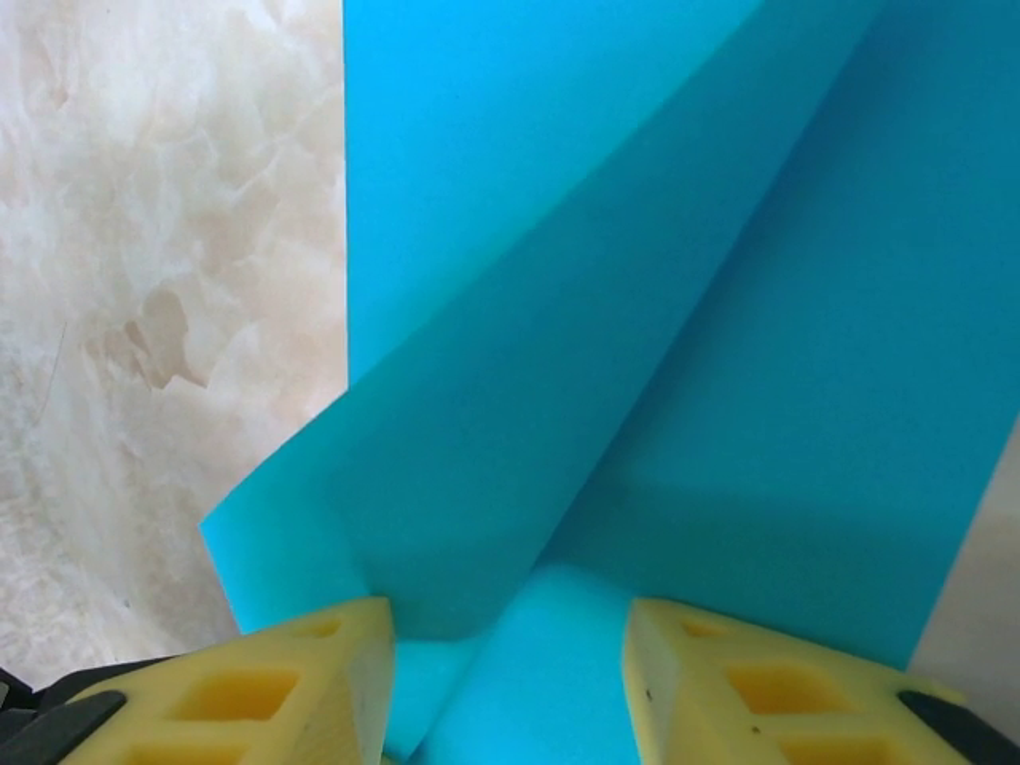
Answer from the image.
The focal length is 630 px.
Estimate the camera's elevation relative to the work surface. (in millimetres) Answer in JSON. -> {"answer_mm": 76}
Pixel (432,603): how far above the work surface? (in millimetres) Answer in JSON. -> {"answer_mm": 16}
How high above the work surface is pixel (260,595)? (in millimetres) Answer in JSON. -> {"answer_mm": 32}
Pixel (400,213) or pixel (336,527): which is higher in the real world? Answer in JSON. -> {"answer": "pixel (336,527)"}
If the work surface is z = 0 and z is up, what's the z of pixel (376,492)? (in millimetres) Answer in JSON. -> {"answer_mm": 23}
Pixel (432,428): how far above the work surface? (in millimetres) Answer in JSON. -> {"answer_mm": 19}
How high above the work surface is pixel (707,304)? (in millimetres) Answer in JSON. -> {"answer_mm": 0}
